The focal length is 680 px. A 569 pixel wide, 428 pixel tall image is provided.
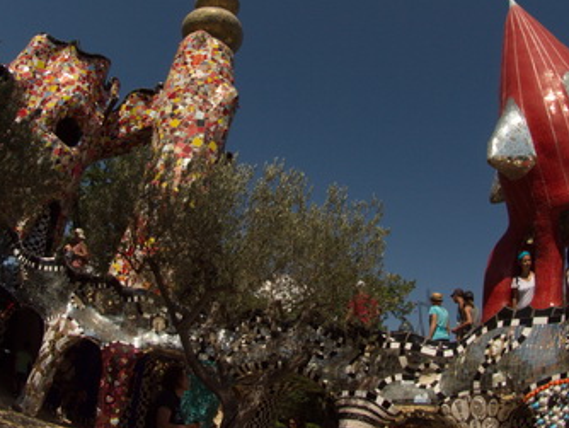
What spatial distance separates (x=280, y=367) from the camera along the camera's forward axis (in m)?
8.93

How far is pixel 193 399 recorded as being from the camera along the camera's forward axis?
36.6ft

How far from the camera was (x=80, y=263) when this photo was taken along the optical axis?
12.7 metres

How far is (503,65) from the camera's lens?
11779 mm

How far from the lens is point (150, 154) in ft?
40.7

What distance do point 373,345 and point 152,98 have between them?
8101 mm

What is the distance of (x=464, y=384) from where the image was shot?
8.66 meters

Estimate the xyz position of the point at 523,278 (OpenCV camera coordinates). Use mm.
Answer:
(3974, 1068, 11263)

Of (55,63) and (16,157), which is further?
(55,63)

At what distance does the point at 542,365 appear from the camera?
775 centimetres

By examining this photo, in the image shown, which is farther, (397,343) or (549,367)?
(397,343)

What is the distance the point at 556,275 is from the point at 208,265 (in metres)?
5.34

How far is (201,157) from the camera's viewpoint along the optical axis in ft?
40.9

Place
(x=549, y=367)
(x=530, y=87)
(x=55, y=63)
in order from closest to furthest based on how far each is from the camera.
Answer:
1. (x=549, y=367)
2. (x=530, y=87)
3. (x=55, y=63)

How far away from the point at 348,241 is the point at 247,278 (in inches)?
54.9

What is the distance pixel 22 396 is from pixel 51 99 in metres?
5.51

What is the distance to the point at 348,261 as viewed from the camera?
8.69m

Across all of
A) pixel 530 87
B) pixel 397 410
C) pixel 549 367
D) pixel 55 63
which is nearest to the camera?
pixel 549 367

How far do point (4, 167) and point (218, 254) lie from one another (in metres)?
2.73

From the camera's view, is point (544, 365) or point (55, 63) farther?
point (55, 63)

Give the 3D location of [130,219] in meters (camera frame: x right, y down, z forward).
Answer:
(-2.23, 0.06, 10.13)

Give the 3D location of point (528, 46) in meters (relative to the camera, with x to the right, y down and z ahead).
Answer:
(4.25, -2.90, 11.53)

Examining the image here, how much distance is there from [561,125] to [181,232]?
6.12m
